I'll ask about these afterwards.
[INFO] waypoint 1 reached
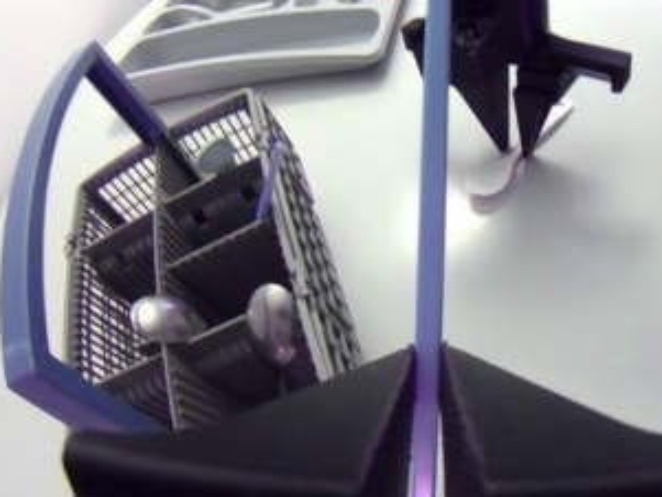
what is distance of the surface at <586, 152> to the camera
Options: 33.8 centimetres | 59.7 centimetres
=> 33.8 centimetres
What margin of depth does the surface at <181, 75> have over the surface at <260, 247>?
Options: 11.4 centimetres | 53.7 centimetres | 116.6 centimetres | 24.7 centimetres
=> 24.7 centimetres
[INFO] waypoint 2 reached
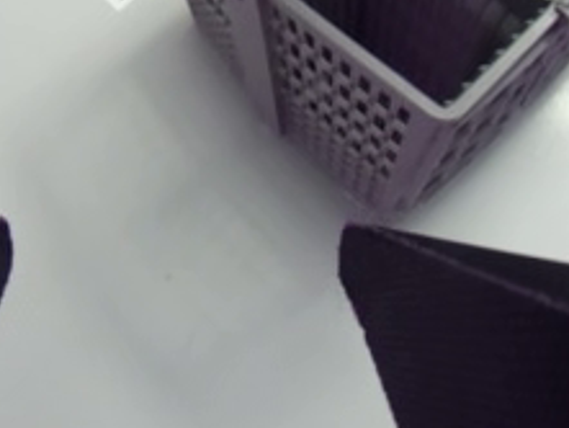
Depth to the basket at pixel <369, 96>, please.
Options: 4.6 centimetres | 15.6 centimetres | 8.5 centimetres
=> 15.6 centimetres
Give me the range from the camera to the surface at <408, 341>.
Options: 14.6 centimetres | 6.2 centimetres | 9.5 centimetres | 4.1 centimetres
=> 9.5 centimetres
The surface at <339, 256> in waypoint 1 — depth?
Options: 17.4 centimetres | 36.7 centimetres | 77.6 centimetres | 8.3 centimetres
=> 36.7 centimetres
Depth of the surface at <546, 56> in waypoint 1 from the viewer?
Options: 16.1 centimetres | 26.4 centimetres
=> 26.4 centimetres
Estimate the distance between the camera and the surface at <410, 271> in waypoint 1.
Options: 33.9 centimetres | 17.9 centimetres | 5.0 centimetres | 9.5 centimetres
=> 33.9 centimetres
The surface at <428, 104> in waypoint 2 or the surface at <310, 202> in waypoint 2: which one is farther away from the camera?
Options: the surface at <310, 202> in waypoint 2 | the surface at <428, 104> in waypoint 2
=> the surface at <310, 202> in waypoint 2
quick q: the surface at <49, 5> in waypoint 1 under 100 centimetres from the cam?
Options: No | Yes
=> Yes
